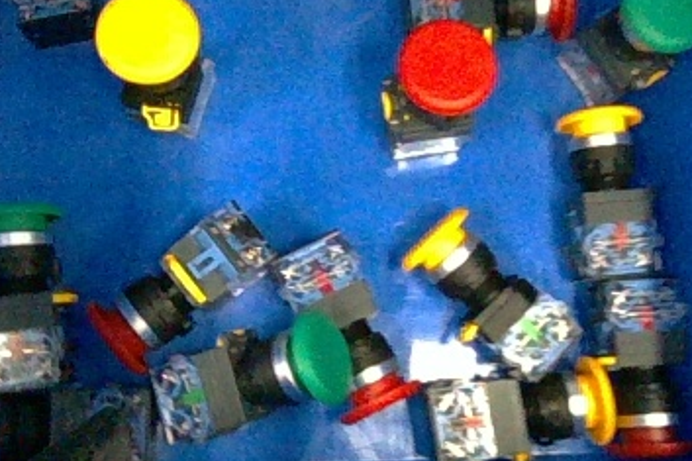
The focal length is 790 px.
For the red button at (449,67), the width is 38 millimetres.
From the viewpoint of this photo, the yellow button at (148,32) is 292 millimetres away.
